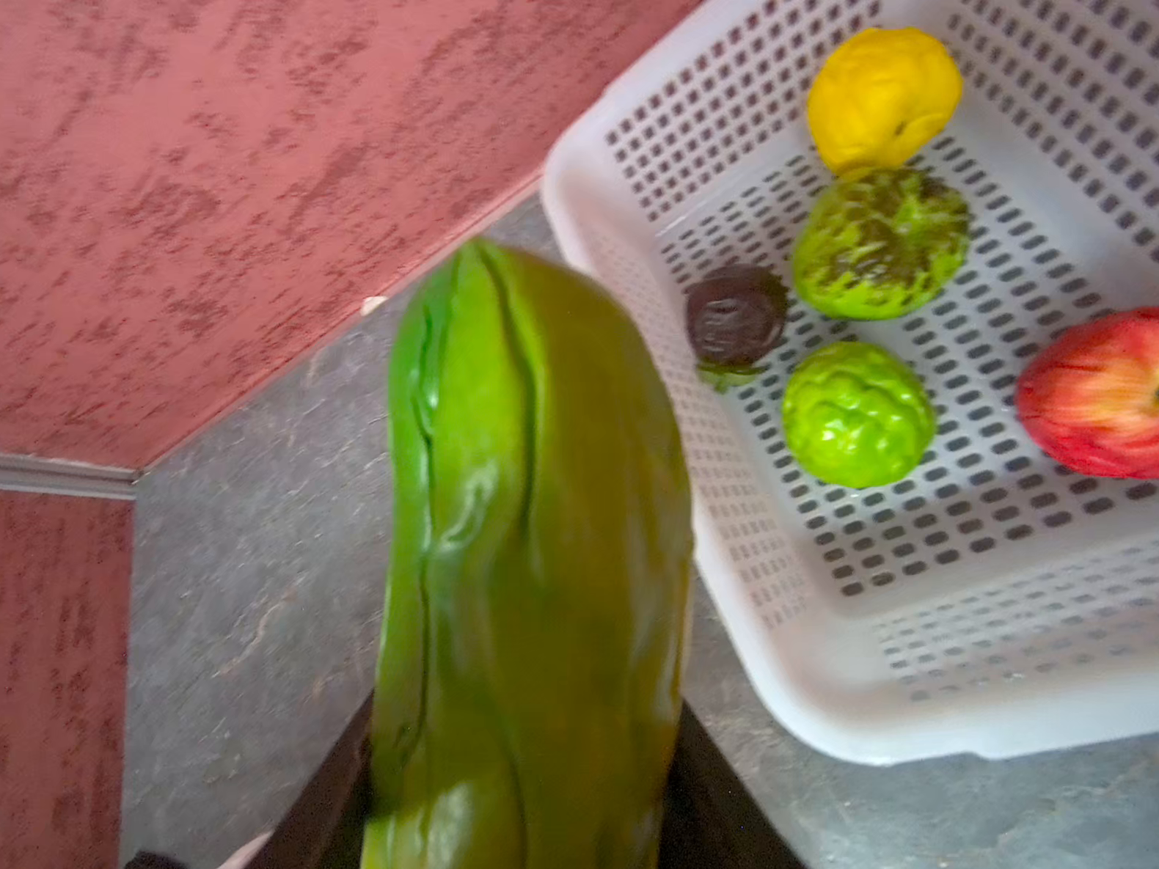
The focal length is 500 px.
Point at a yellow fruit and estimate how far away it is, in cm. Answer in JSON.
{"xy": [884, 96], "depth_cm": 26.2}
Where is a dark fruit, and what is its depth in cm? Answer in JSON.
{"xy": [733, 320], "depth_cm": 28.9}
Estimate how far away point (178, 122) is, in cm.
36.0
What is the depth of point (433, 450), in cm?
6.5
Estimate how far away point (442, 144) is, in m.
0.432
